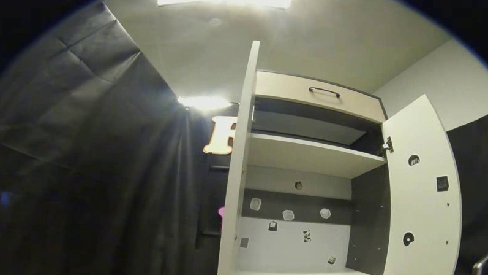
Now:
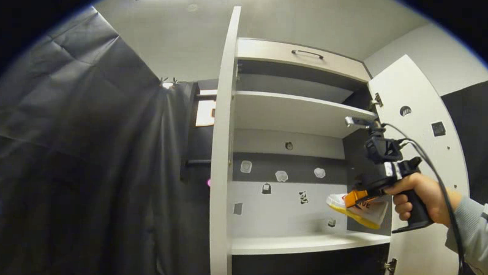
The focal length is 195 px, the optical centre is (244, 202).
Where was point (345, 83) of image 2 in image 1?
[359, 124]
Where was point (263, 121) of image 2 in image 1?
[276, 160]
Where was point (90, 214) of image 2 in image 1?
[104, 232]
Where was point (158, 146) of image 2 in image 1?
[175, 169]
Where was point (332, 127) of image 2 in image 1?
[343, 168]
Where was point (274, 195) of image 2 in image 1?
[279, 232]
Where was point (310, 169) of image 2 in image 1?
[317, 209]
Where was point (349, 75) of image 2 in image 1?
[364, 117]
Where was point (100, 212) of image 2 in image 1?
[114, 230]
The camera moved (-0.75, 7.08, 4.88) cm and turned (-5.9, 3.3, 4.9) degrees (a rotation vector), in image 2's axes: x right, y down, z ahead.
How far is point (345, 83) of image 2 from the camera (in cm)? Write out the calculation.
In image 1: (359, 124)
Lens distortion: too large to triangulate
Depth by eye ≈ 50.9 cm
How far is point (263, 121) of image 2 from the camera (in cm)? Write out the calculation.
In image 1: (276, 160)
Lens distortion: too large to triangulate
Depth by eye ≈ 62.2 cm
